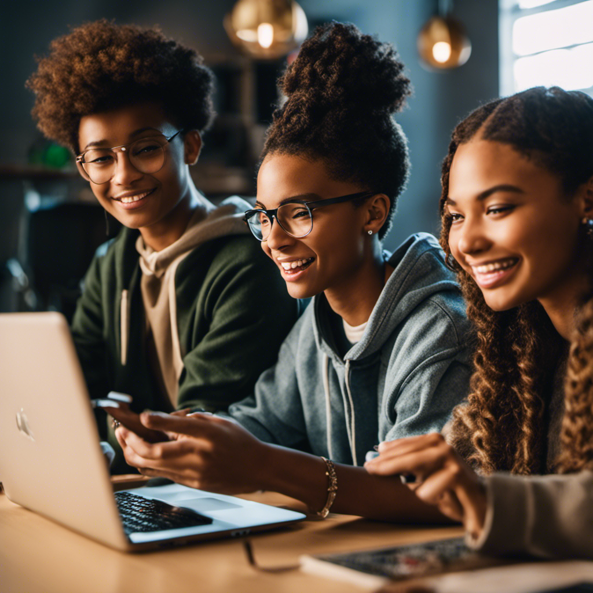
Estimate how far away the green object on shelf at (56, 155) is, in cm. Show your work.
Edge pixels: (42, 156), (71, 156)
Physical size ≈ 17.2 cm
Apparent size = 71 − 42 = 29 px
Focal length ≈ 710 px
Distance from the camera = focal length × physical size ÷ apparent size = 710 × 17.2 ÷ 29 = 421.1 cm
